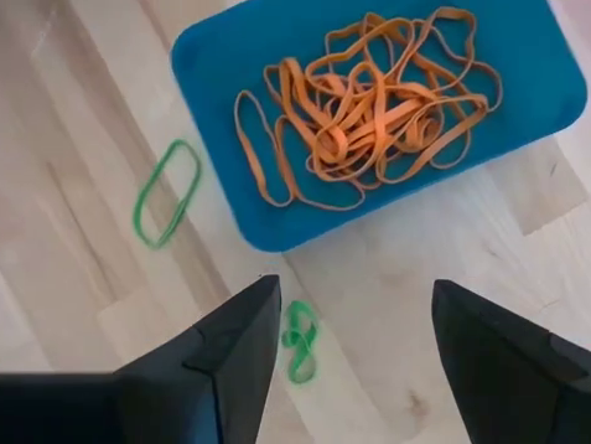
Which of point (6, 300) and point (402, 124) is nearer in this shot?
point (402, 124)

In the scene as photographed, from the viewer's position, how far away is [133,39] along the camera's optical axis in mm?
289

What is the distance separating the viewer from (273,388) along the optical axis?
0.270 m

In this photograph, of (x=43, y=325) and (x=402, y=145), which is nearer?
(x=402, y=145)

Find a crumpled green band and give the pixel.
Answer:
[300, 339]

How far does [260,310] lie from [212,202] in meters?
0.204

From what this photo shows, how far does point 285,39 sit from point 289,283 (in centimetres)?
15.4

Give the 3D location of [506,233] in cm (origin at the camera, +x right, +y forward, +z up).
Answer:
(13.6, 25.0, -0.8)

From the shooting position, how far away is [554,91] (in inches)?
8.03

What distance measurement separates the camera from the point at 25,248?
0.974ft

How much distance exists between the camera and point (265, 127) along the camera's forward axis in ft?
0.876

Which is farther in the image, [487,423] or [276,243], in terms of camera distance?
[276,243]

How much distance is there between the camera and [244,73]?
0.861 ft

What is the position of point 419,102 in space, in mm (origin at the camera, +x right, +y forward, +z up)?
(74, 237, 72)

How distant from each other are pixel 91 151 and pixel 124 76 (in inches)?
2.27

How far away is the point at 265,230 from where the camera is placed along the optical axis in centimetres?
25.4

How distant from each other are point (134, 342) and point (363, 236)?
17.4cm

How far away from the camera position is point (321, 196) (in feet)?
0.869
